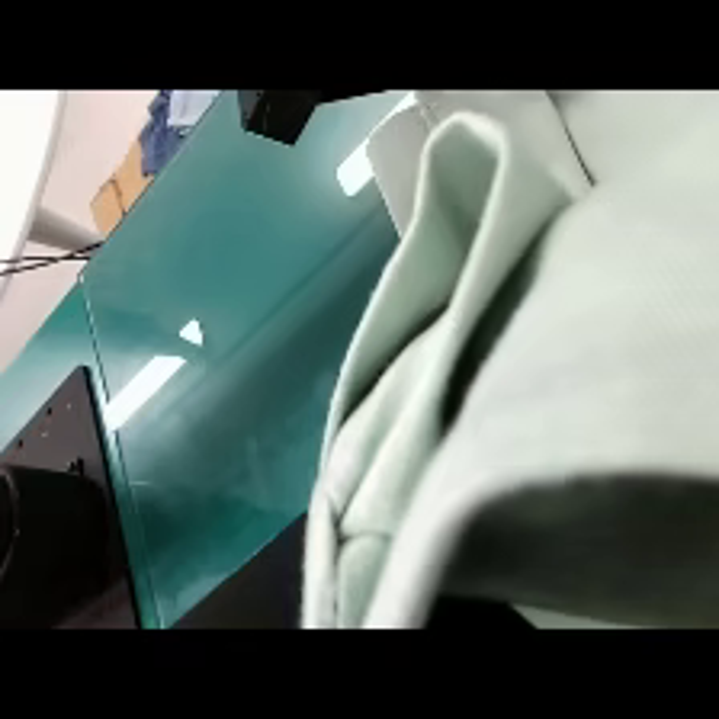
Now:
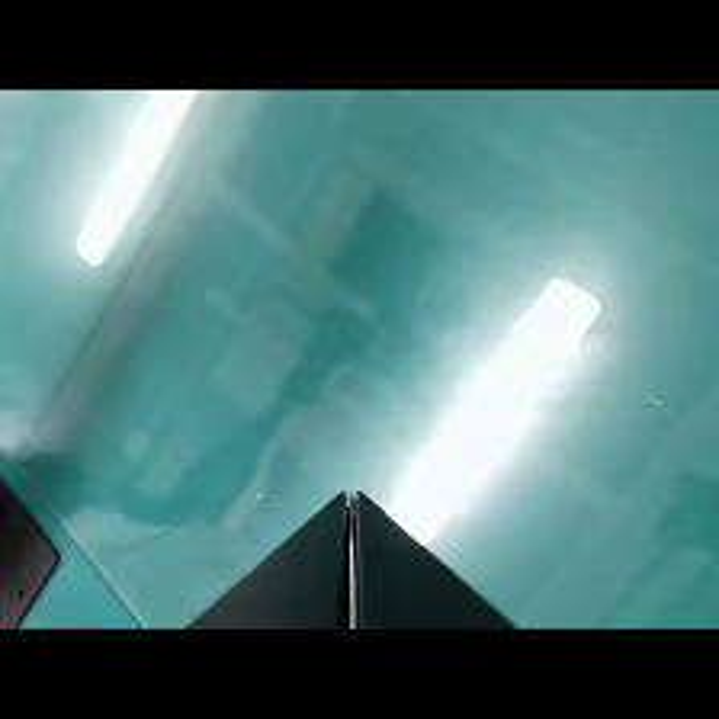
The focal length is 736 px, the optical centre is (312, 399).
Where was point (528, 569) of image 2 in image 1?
out of view
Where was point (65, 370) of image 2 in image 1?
[227, 445]
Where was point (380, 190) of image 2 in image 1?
out of view
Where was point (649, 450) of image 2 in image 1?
out of view
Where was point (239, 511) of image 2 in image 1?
out of view
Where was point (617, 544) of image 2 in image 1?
out of view
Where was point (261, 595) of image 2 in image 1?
on the gripper
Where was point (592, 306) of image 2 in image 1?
out of view
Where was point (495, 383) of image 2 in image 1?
out of view
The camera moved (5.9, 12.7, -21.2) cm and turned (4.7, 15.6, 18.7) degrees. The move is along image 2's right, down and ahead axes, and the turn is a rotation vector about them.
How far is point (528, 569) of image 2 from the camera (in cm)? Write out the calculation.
Same point in image 1: out of view, so can't triangulate
Depth ≈ 43.5 cm
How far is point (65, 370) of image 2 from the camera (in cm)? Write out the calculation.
Same point in image 1: (227, 445)
Lens distortion: small
Without the rotation = (227, 445) rotated by (-4.7, -15.6, -18.7) degrees = (45, 572)
Disparity in y = 572 - 370 = 202 px
Pixels from centre = 572 - 399 = 173 px
Depth = (focal length · move down - pixels from centre · move ahead) / disparity = (736 · 12.7 - 173 · (-21.2)) / 202 = (9347.2 - (-3667.6)) / 202 = 13014.8 / 202 = 64.4 cm
